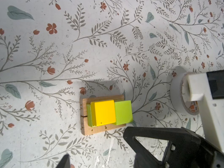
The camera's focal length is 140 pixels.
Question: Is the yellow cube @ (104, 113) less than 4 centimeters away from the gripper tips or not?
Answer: Nope

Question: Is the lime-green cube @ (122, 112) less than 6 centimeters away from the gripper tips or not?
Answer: Nope

